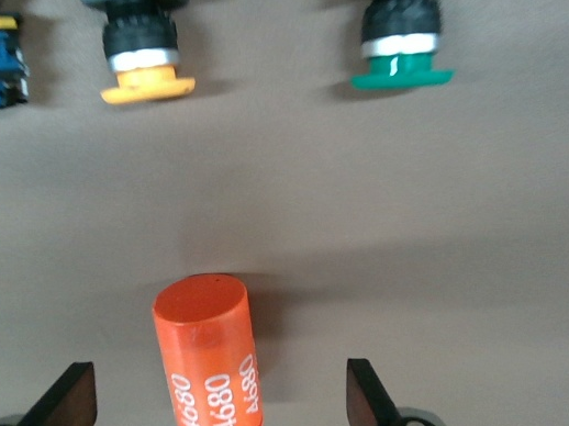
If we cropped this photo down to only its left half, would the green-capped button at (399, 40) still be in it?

no

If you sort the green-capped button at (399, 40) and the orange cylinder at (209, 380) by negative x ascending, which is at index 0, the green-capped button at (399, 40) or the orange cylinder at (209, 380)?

the green-capped button

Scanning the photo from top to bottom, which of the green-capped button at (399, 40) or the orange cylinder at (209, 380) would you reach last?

the orange cylinder

